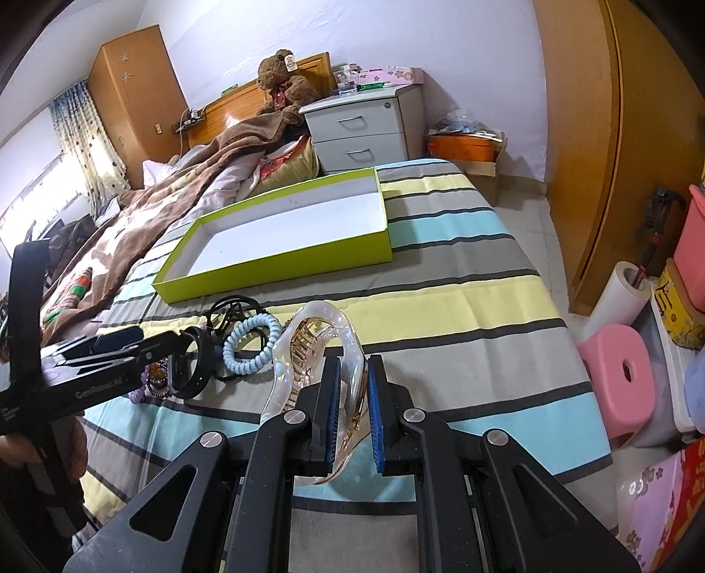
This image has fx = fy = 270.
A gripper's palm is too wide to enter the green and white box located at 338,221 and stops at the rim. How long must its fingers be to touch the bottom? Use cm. 3.0
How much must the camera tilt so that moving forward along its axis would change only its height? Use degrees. 47
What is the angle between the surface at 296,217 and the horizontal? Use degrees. 2
